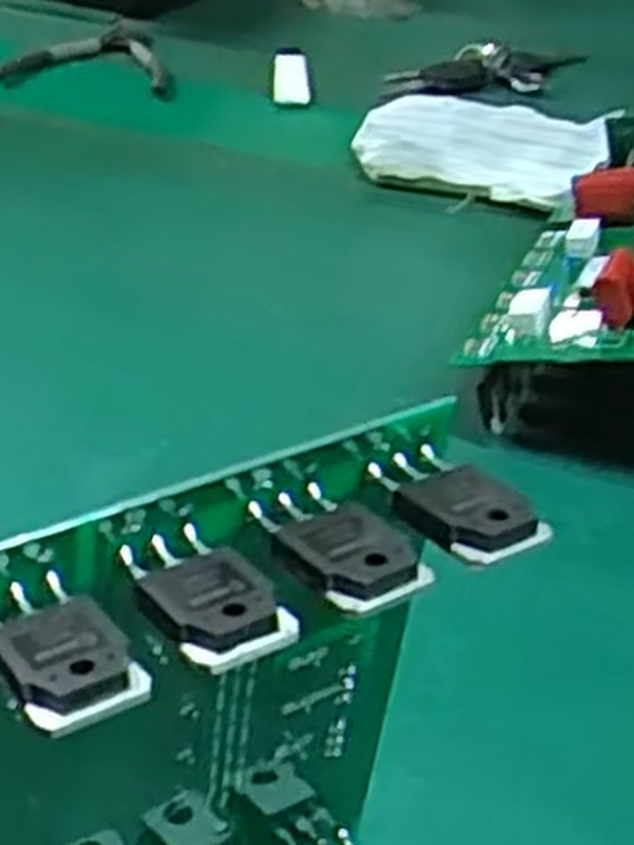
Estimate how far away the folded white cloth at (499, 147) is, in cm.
62.6
